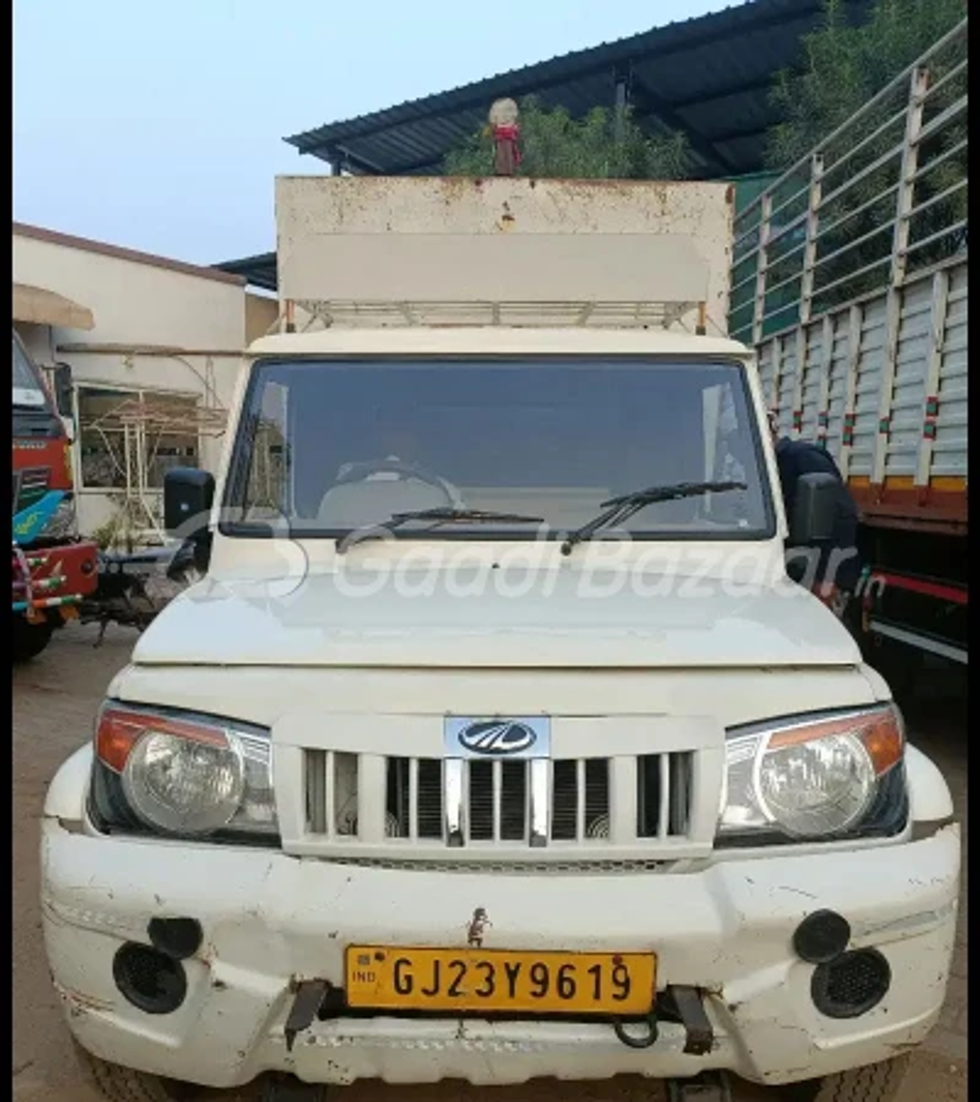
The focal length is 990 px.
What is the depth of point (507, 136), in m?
5.146
